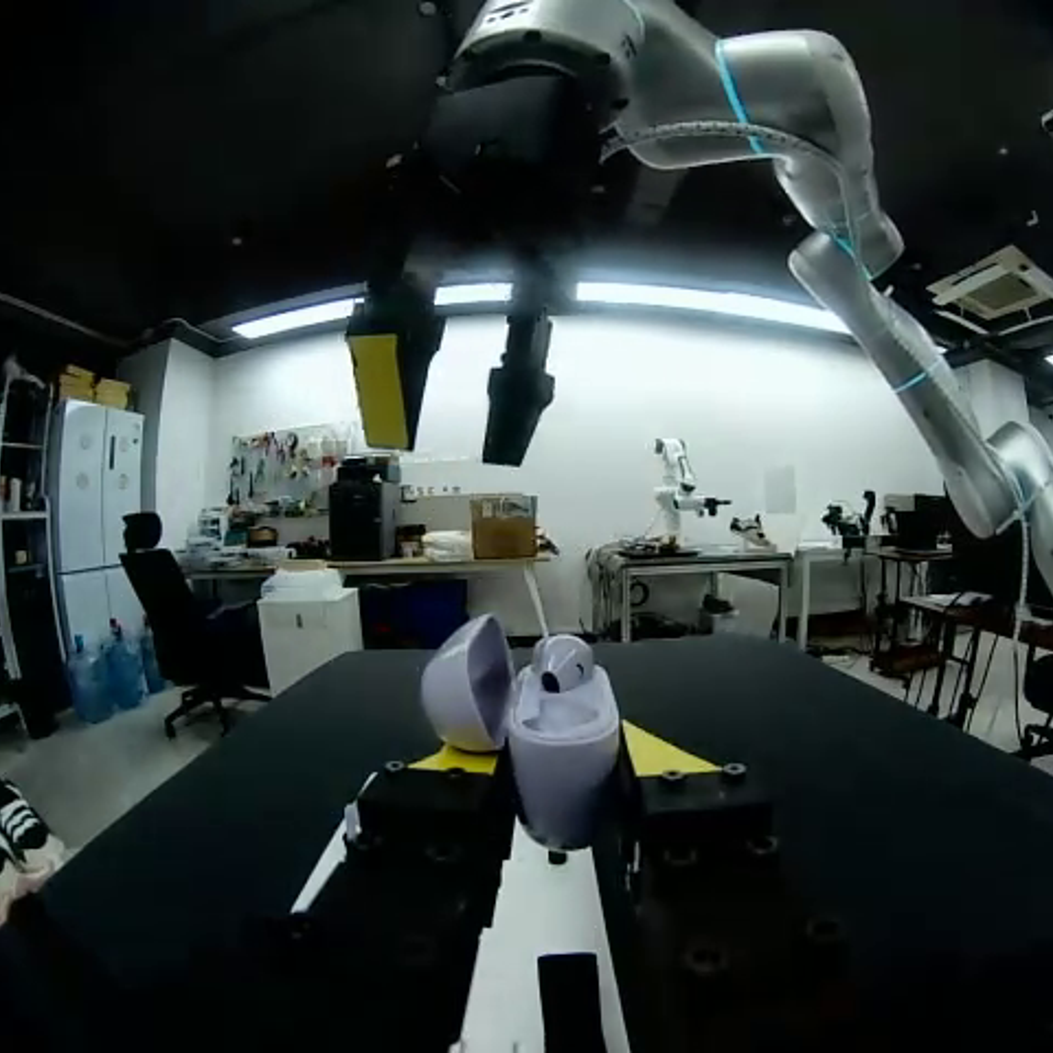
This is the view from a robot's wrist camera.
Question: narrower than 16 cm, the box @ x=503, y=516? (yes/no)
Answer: No

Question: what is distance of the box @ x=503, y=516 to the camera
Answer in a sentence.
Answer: I'd say 248 cm.

